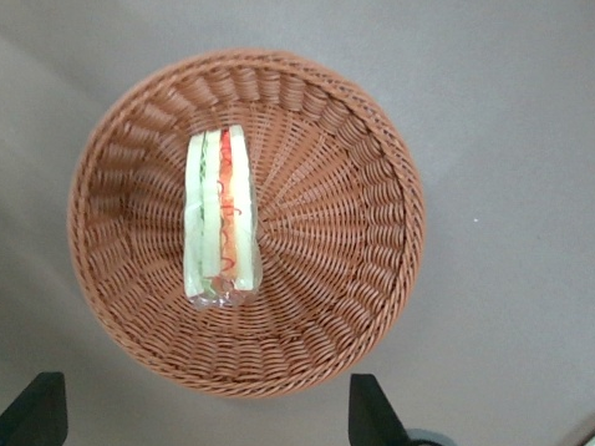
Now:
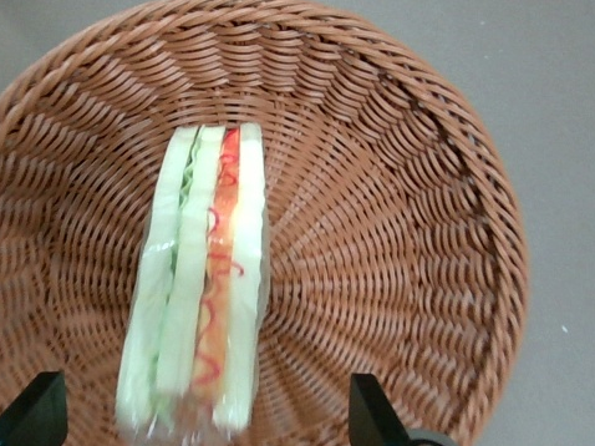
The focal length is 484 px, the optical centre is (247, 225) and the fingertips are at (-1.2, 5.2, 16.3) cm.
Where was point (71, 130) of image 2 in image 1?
[130, 149]
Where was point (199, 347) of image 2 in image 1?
[223, 254]
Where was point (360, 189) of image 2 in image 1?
[313, 152]
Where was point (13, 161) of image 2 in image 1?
[100, 175]
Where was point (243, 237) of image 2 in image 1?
[238, 193]
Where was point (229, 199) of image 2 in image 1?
[228, 174]
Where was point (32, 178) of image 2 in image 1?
[112, 183]
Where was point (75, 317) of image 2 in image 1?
[151, 264]
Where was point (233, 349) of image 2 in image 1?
[239, 251]
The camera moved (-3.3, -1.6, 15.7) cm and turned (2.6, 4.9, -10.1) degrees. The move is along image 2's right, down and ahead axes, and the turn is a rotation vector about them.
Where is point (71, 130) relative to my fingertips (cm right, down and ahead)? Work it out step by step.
Same point in image 1: (130, 149)
Lens distortion: small
Without the rotation = (130, 149) rotated by (-2.6, -4.9, 10.1) degrees = (100, 146)
Shift in x = 100 - 71 = 29 px
Pixels from centre = 100 - 247 = -147 px
Depth = (focal length * move right - pixels from centre * move ahead) / shift = (484 * (-3.3) - (-147) * 15.7) / 29 = (-1597.2 - (-2307.9)) / 29 = 710.7 / 29 = 24.5 cm
Right of the camera = (x - centre x) * depth / focal length = (71 - 247) * 24.5 / 484 = -8.9 cm
Down from the camera = (y - centre y) * depth / focal length = (130 - 225) * 24.5 / 484 = -4.8 cm
Offset = (right, down, depth) - fingertips = (-8.9, -4.8, 24.5) - (-1.2, 5.2, 16.3) = (-7.7, -10.0, 8.2) cm
Between the fingers? no
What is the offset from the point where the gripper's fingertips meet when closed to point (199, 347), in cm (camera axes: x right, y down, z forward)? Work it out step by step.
Same point in image 1: (223, 254)
Lens distortion: small
Without the rotation = (223, 254) rotated by (-2.6, -4.9, 10.1) degrees = (175, 268)
Shift in y = 268 - 347 = -79 px
Pixels from centre = 268 - 225 = 43 px
Depth = (focal length * move down - pixels from centre * move ahead) / shift = (484 * (-1.6) - 43 * 15.7) / (-79) = (-774.4 - 675.1) / (-79) = -1449.5 / (-79) = 18.3 cm
Right of the camera = (x - centre x) * depth / focal length = (199 - 247) * 18.3 / 484 = -1.8 cm
Down from the camera = (y - centre y) * depth / focal length = (347 - 225) * 18.3 / 484 = 4.6 cm
Offset = (right, down, depth) - fingertips = (-1.8, 4.6, 18.3) - (-1.2, 5.2, 16.3) = (-0.6, -0.6, 2.0) cm
Between the fingers? no
